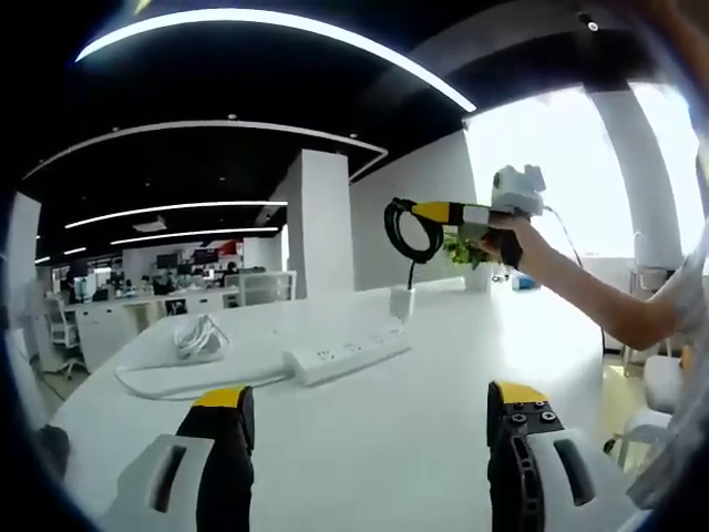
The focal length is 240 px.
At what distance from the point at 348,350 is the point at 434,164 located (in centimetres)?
297.1

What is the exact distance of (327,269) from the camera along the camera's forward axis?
333.4cm

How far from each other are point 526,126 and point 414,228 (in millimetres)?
1987

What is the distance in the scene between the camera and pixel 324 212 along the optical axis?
323.9cm

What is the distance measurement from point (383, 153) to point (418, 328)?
11.061ft

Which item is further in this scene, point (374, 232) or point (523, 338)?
point (374, 232)

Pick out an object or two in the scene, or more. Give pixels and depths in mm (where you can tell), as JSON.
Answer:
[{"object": "power strip", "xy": [346, 357], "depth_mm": 301}, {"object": "white office desk", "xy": [443, 410], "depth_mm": 198}, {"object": "black cable", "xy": [404, 231]}, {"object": "small white block", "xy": [401, 302], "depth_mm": 367}]

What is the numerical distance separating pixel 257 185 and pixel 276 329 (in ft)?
14.569

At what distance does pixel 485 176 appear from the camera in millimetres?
2179

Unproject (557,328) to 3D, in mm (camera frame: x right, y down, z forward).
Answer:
(394, 100, 353)

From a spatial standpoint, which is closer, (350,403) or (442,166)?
(350,403)

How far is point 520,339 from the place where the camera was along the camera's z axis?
0.344 meters

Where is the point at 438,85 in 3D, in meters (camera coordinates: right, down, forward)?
(0.675, -1.796, 1.542)

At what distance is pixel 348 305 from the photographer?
2.863 ft

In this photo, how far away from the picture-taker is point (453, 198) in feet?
8.301

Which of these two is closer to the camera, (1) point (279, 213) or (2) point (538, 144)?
(2) point (538, 144)

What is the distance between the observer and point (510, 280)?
48.95 inches

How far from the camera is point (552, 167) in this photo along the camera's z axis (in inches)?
61.06
